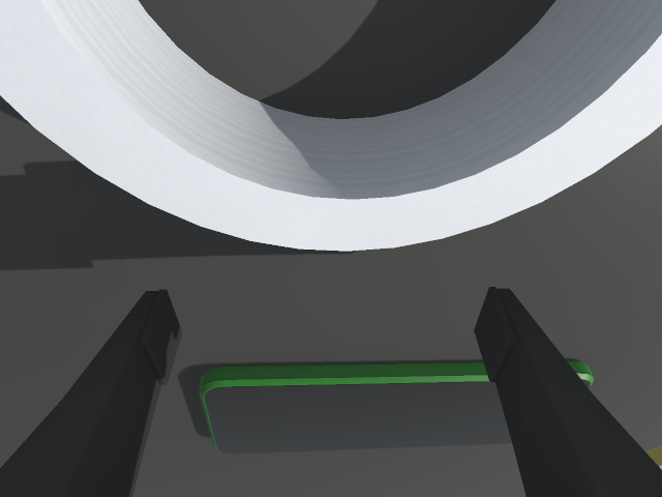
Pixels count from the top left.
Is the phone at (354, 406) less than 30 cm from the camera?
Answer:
Yes
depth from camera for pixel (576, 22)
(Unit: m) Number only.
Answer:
0.069
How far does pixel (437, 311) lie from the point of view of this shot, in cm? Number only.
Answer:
14.2
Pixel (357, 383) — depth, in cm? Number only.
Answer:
15.9
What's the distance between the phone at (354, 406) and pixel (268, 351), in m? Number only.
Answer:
0.045
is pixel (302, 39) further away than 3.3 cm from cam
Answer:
Yes
